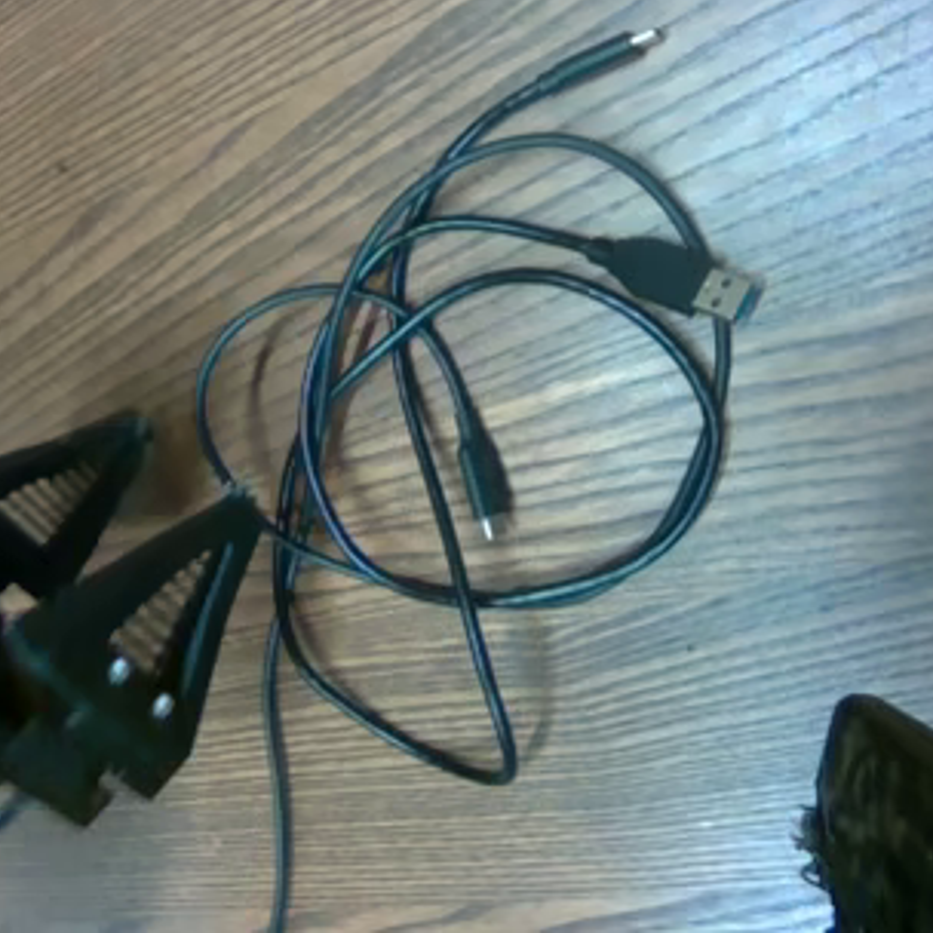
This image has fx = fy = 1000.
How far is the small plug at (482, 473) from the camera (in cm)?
33.6
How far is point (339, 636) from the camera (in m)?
0.35
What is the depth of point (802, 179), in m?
0.27
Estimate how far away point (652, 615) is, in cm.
30.1
